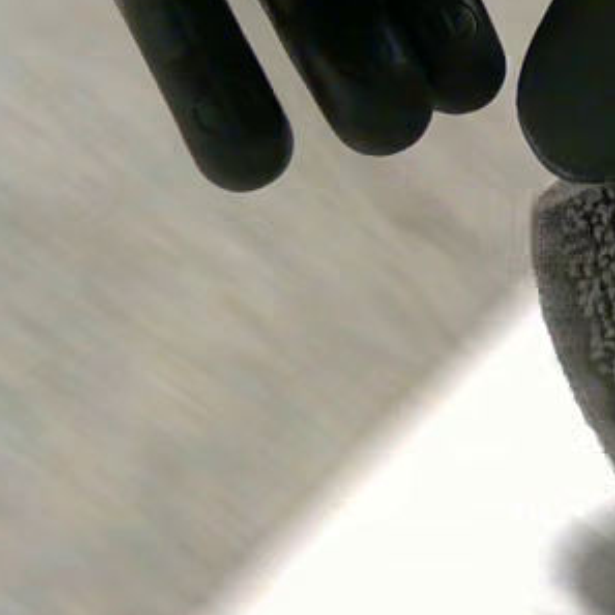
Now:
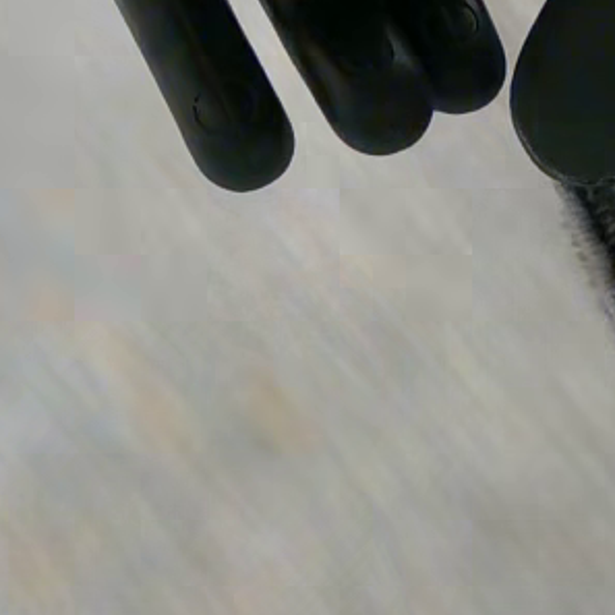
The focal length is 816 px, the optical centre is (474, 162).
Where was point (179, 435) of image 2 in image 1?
out of view
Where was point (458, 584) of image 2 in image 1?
out of view
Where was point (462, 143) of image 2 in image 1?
out of view
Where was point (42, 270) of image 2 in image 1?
out of view
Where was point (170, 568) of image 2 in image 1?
out of view
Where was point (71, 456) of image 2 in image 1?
out of view
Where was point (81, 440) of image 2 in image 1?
out of view
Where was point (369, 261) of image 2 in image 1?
out of view
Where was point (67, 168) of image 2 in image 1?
out of view
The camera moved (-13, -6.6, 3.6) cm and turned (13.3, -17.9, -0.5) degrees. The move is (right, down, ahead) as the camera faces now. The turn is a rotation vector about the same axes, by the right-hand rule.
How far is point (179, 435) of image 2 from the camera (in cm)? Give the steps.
Match in image 1: out of view, so can't triangulate
Depth by eye: about 47.4 cm
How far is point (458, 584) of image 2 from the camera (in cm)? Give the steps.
Match in image 1: out of view, so can't triangulate
Depth by eye: about 47.5 cm
